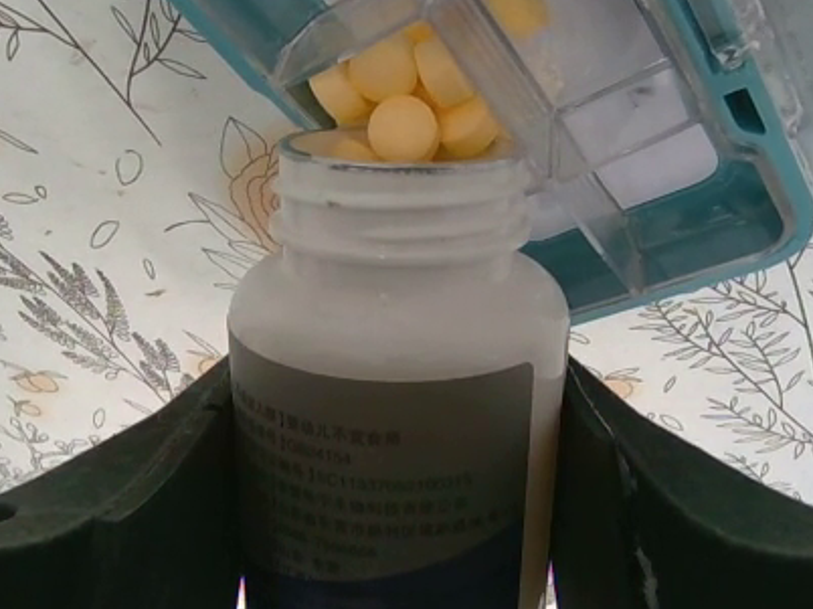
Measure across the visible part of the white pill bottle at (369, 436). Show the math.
Physical size ≈ 4.5 cm
Edge pixels: (238, 426), (554, 452)
Size in the image = √((554 - 238)² + (452 - 426)²) = 317 px
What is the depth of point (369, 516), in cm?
10.4
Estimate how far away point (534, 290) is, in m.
0.11
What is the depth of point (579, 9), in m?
0.12
